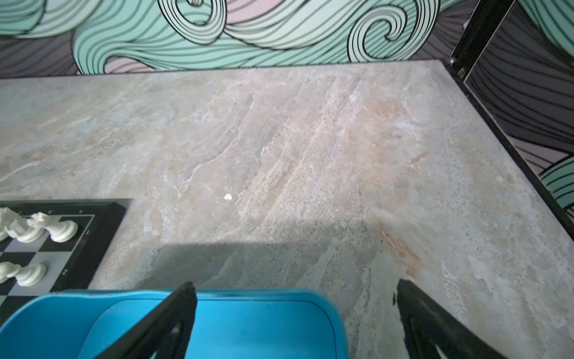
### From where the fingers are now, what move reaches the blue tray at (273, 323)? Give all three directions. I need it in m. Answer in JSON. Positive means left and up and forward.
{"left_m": 0.014, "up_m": -0.072, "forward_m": 0.027}

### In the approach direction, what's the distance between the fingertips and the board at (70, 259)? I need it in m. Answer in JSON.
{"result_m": 0.063}

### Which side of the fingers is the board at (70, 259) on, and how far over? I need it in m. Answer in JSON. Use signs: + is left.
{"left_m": 0.188}

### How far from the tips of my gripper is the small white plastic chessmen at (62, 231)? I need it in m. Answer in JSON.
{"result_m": 0.219}

